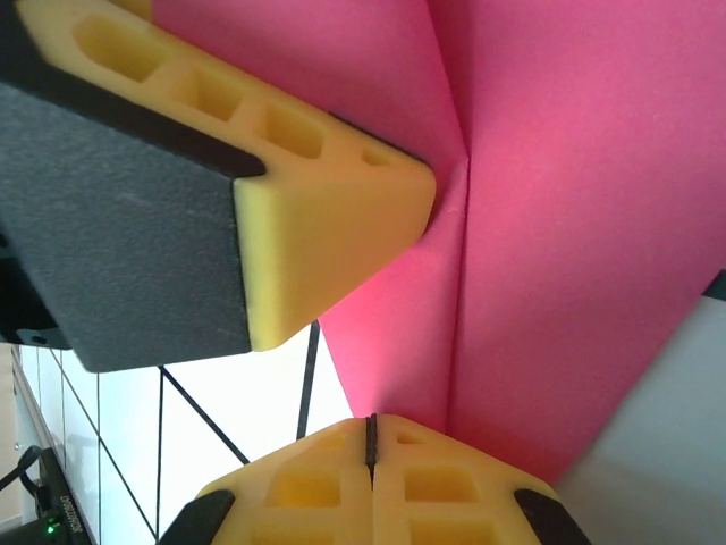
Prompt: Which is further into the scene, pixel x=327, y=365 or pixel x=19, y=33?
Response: pixel x=327, y=365

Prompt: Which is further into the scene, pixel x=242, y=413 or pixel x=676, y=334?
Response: pixel x=242, y=413

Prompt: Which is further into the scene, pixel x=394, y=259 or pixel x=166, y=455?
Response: pixel x=166, y=455

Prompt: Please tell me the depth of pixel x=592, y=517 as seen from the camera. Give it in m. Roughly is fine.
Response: 0.07

